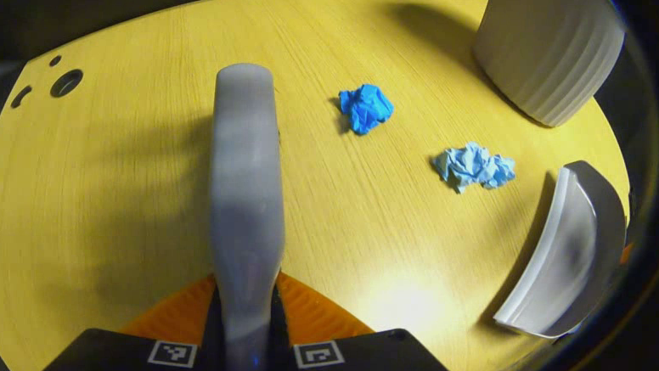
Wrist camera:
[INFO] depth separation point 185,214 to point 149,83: 36 mm.
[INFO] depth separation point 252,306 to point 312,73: 145 mm.
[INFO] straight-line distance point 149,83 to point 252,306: 254 mm.
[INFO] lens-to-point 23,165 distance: 145 mm.
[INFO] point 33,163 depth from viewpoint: 150 mm.
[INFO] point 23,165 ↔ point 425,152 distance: 411 mm.
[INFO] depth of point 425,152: 235 mm.
